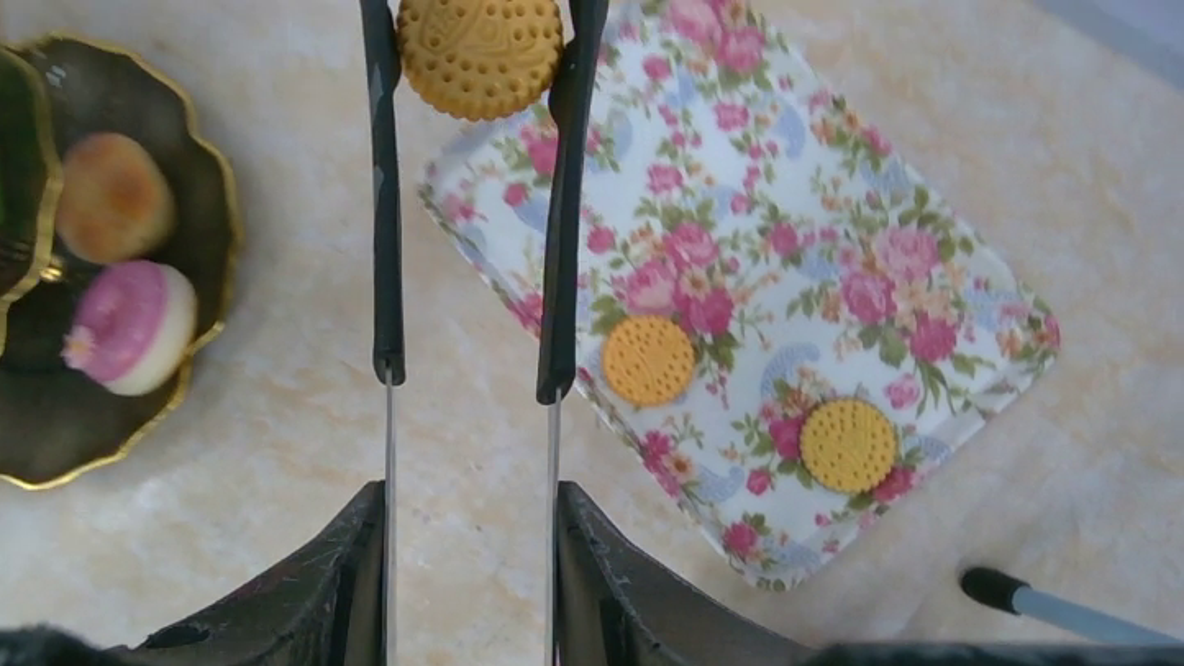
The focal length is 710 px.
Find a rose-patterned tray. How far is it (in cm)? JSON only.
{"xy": [768, 230], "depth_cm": 38.5}
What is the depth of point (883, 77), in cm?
39.8
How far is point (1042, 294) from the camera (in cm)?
37.9
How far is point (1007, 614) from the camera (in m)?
0.361
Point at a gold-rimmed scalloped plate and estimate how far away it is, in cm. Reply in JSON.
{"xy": [33, 425], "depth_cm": 37.3}
